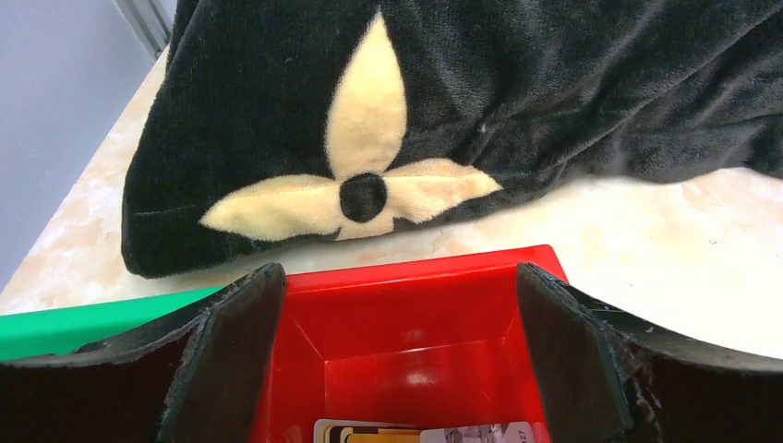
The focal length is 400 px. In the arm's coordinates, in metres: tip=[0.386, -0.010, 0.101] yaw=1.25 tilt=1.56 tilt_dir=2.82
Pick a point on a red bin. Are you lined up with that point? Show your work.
Red bin: at (415, 278)
Going straight down, the gripper lands at: (401, 294)
Gap right in the picture ≈ 0.006 m
Gap up in the picture ≈ 0.002 m
Picture right, in the arm's axes = (cos(yaw), sin(yaw)) = (cos(1.25), sin(1.25)) = (0.315, 0.949)
Picture up, in the arm's axes = (-sin(yaw), cos(yaw)) = (-0.949, 0.315)
Move = gap right * picture right + gap up * picture up = 0.006 * (0.315, 0.949) + 0.002 * (-0.949, 0.315) = (0.000, 0.006) m
Goal = tip + move = (0.386, -0.010) + (0.000, 0.006) = (0.386, -0.004) m
Distance to move = sqrt(0.000^2 + 0.006^2) = 0.006 m
Lined up (within 0.02 m)? 0.006 < 0.02, so yes
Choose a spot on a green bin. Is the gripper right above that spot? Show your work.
Green bin: at (84, 318)
Going straight down, the gripper lands at: (401, 294)
Gap right in the picture ≈ -0.148 m
Gap up in the picture ≈ 0.000 m
Picture right, in the arm's axes = (cos(yaw), sin(yaw)) = (cos(1.25), sin(1.25)) = (0.315, 0.949)
Picture up, in the arm's axes = (-sin(yaw), cos(yaw)) = (-0.949, 0.315)
Move = gap right * picture right + gap up * picture up = -0.148 * (0.315, 0.949) + 0.000 * (-0.949, 0.315) = (-0.047, -0.140) m
Goal = tip + move = (0.386, -0.010) + (-0.047, -0.140) = (0.339, -0.150) m
Distance to move = sqrt((-0.047)^2 + (-0.140)^2) = 0.148 m
Lined up (within 0.02 m)? 0.148 >= 0.02, so no
